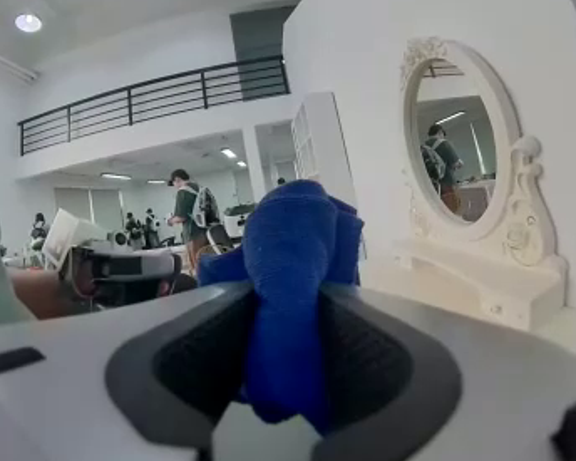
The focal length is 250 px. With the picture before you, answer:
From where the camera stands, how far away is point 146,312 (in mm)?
77

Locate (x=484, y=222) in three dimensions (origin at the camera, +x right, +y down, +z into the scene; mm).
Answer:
(590, 7, 661)

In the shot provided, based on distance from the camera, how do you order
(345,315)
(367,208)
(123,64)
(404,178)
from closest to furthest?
(345,315) < (404,178) < (367,208) < (123,64)

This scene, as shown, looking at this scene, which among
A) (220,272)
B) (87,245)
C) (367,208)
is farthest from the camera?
(367,208)

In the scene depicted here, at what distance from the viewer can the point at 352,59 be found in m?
1.227

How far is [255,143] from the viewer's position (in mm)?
3972

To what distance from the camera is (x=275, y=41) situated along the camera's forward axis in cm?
378.4

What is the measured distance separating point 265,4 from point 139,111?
126.72 inches

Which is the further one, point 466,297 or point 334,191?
point 334,191

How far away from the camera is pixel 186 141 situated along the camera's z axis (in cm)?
401.9

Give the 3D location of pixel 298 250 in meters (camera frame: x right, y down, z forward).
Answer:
(0.004, 0.008, 0.105)

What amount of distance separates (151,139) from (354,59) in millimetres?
3958

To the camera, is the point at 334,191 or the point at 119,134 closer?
the point at 334,191

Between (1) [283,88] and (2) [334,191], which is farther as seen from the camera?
(1) [283,88]

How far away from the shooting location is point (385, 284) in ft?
3.254

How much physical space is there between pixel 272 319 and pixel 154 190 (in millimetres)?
6589

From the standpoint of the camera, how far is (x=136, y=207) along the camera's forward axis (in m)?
5.796

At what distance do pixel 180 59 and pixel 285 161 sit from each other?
2.990 metres

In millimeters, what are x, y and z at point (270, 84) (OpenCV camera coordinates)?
(-315, -2528, 3892)

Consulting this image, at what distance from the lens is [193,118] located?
385.4cm

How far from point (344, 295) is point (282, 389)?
0.144 feet

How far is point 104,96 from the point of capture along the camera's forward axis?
3.759 meters

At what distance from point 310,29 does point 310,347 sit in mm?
2561
